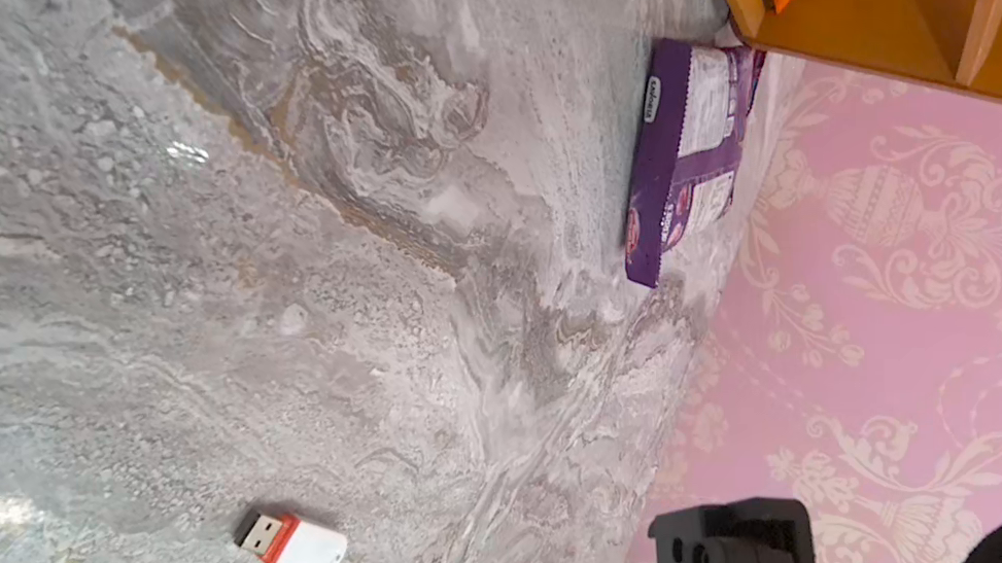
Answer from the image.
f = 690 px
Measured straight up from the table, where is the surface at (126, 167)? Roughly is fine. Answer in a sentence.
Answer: It's 0 cm up.
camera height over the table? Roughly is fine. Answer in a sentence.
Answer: It's 17 cm up.
